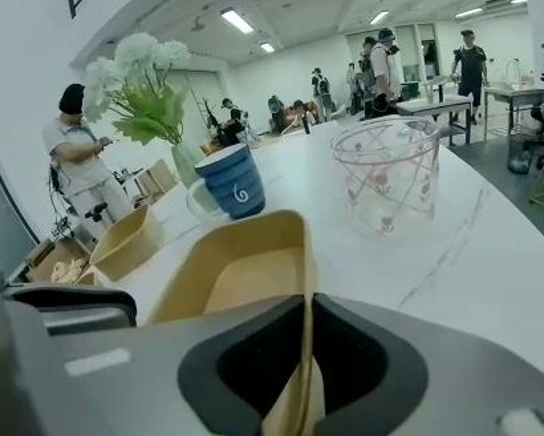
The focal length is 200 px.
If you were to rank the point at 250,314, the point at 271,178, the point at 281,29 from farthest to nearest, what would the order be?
the point at 281,29 > the point at 271,178 > the point at 250,314

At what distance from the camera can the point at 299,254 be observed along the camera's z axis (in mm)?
173

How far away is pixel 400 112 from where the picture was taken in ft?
5.521

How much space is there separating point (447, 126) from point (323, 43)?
4211 millimetres

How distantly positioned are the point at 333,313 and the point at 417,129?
0.174 meters

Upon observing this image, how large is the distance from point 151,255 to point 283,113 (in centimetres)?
498.3

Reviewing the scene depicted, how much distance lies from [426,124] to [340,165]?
91mm

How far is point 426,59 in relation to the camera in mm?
3193

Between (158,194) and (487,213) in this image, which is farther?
(158,194)

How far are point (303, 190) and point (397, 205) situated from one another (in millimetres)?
178

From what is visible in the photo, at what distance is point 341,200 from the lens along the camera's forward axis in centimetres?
24.0

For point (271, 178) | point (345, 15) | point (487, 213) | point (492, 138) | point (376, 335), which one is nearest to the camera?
point (376, 335)

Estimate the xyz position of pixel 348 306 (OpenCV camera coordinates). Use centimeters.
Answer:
(3.5, 4.3, 8.8)

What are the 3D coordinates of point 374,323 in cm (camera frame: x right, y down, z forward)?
(4.0, 4.4, 7.1)

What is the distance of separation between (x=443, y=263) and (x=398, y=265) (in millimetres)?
35

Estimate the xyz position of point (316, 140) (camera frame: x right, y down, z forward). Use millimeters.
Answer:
(116, -210, 506)

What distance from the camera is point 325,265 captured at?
0.551 ft

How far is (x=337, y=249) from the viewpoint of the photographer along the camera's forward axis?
0.582ft

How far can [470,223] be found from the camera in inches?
4.90

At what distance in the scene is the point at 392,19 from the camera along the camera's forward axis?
292.3 cm

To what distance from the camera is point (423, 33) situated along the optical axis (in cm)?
287.6

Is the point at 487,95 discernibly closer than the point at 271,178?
No

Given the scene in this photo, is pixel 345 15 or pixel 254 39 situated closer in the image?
pixel 345 15
